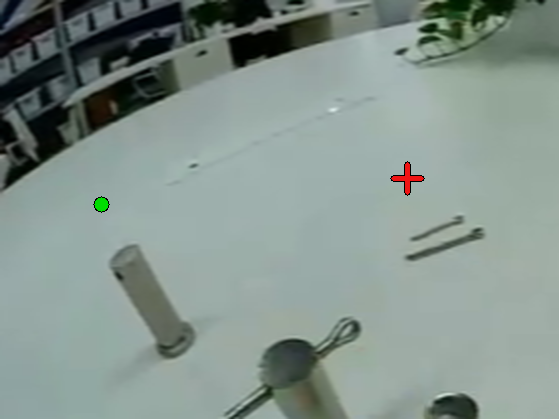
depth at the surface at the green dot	49.3 cm
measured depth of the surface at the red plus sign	32.8 cm
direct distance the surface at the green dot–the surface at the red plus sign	36.8 cm
